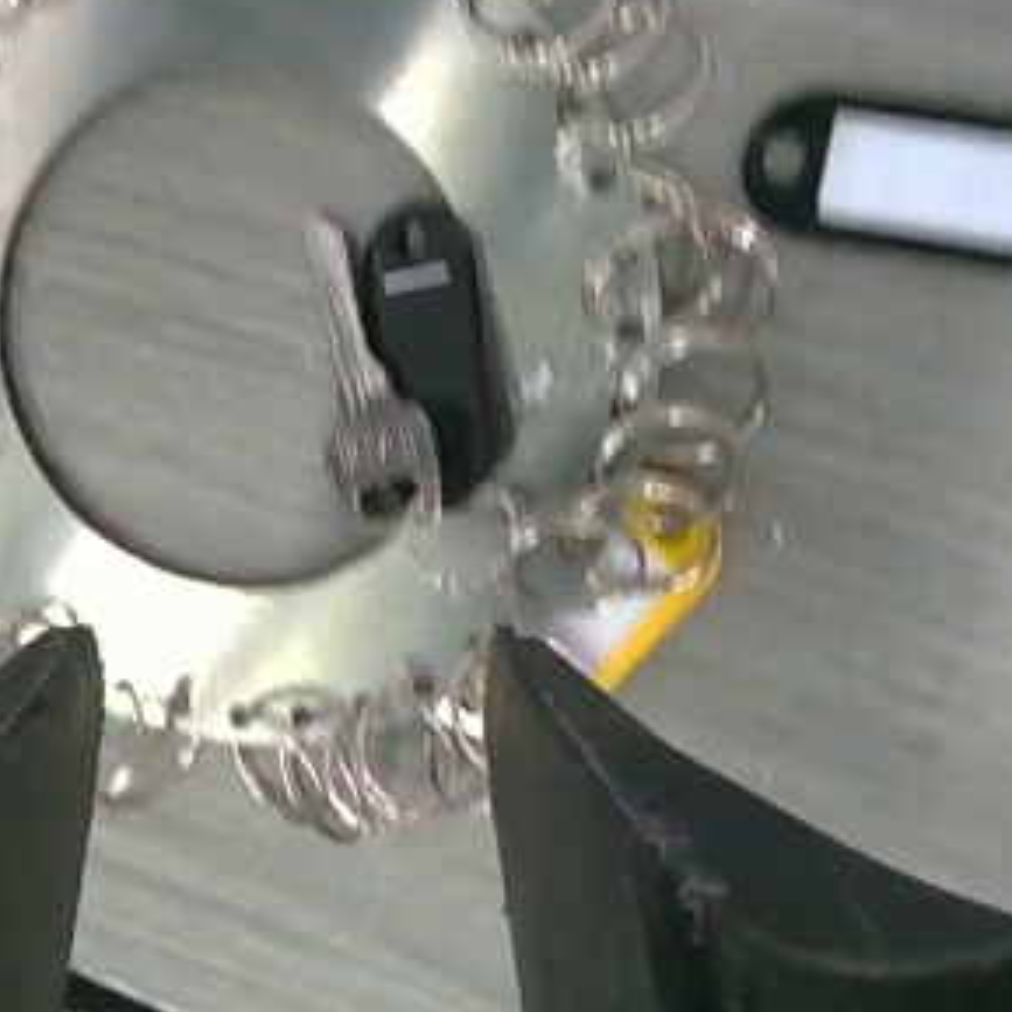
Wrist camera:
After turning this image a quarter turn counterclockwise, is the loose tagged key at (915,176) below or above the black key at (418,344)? Above
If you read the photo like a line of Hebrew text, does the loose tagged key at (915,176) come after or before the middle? Before
